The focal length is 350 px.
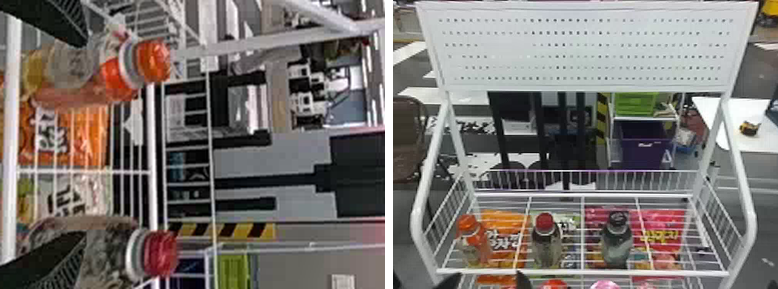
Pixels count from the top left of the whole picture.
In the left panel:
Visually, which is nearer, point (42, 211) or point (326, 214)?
point (42, 211)

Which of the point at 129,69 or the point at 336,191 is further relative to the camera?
the point at 336,191

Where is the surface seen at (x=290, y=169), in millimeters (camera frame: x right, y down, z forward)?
(587, 147, 2013)

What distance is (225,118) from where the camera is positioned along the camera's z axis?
2.142 m

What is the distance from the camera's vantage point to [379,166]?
1.218m

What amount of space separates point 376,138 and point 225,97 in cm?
103.6

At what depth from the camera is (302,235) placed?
197.2 centimetres

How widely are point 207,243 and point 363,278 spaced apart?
2.885ft

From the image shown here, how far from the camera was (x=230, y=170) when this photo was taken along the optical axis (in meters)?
2.197

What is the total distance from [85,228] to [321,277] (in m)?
1.920

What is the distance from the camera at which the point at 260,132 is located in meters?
1.678

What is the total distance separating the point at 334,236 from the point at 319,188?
78.7 cm

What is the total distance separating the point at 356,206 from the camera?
1284 mm

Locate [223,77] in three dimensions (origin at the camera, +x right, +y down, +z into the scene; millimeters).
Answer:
(161, -335, 1733)

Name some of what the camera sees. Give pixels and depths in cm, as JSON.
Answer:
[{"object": "orange-capped bottle", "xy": [92, 71], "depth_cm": 29.9}, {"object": "red-capped bottle", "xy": [116, 256], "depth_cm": 28.6}]

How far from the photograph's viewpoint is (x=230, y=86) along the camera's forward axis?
1727mm

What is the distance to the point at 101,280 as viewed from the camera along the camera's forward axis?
286 millimetres

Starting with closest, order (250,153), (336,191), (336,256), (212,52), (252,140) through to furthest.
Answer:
(212,52)
(336,191)
(252,140)
(336,256)
(250,153)
